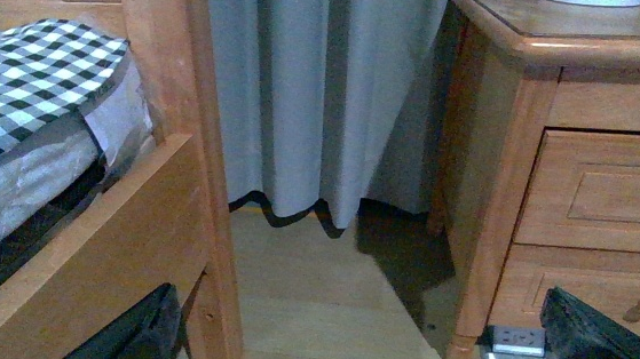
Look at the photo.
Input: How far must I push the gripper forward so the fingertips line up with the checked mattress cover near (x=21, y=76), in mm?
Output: 245
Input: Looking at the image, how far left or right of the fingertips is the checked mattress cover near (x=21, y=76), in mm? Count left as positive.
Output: +217
